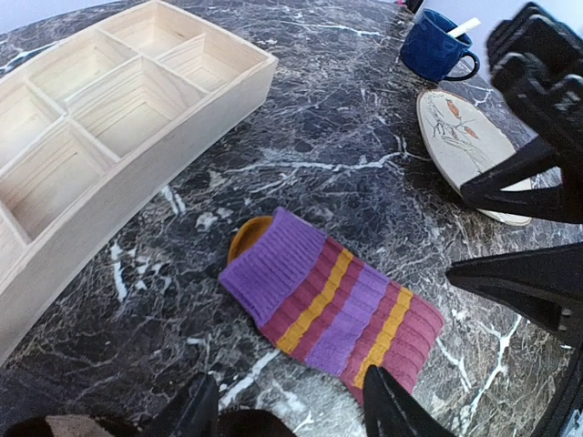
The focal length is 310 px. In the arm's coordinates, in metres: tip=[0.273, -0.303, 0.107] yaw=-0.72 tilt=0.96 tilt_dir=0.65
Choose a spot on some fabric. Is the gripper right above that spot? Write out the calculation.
Fabric: at (321, 304)
Going straight down, the gripper lands at: (244, 381)
Offset right in the picture ≈ 0.045 m
Offset up in the picture ≈ 0.049 m
Picture right, in the arm's axes = (cos(yaw), sin(yaw)) = (cos(-0.72), sin(-0.72)) = (0.752, -0.659)
Picture up, in the arm's axes = (-sin(yaw), cos(yaw)) = (0.659, 0.752)
Move = offset right × picture right + offset up × picture up = 0.045 × (0.752, -0.659) + 0.049 × (0.659, 0.752) = (0.066, 0.007) m
New position = tip + move = (0.273, -0.303) + (0.066, 0.007) = (0.339, -0.296) m
Distance to move = √(0.066² + 0.007²) = 0.066 m
Lined up (within 0.02 m)? 0.066 ≥ 0.02, so no
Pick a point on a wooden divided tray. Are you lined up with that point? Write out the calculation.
Wooden divided tray: at (107, 114)
Going straight down, the gripper lands at: (244, 381)
Offset right in the picture ≈ -0.124 m
Offset up in the picture ≈ 0.181 m
Picture right, in the arm's axes = (cos(yaw), sin(yaw)) = (cos(-0.72), sin(-0.72)) = (0.752, -0.659)
Picture up, in the arm's axes = (-sin(yaw), cos(yaw)) = (0.659, 0.752)
Move = offset right × picture right + offset up × picture up = -0.124 × (0.752, -0.659) + 0.181 × (0.659, 0.752) = (0.026, 0.218) m
New position = tip + move = (0.273, -0.303) + (0.026, 0.218) = (0.299, -0.085) m
Distance to move = √(0.026² + 0.218²) = 0.220 m
Lined up (within 0.02 m)? 0.220 ≥ 0.02, so no
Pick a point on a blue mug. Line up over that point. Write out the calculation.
Blue mug: at (430, 52)
Going straight down, the gripper lands at: (244, 381)
Offset right in the picture ≈ 0.229 m
Offset up in the picture ≈ 0.385 m
Picture right, in the arm's axes = (cos(yaw), sin(yaw)) = (cos(-0.72), sin(-0.72)) = (0.752, -0.659)
Picture up, in the arm's axes = (-sin(yaw), cos(yaw)) = (0.659, 0.752)
Move = offset right × picture right + offset up × picture up = 0.229 × (0.752, -0.659) + 0.385 × (0.659, 0.752) = (0.426, 0.139) m
New position = tip + move = (0.273, -0.303) + (0.426, 0.139) = (0.699, -0.164) m
Distance to move = √(0.426² + 0.139²) = 0.448 m
Lined up to begin with (within 0.02 m)? 0.448 ≥ 0.02, so no
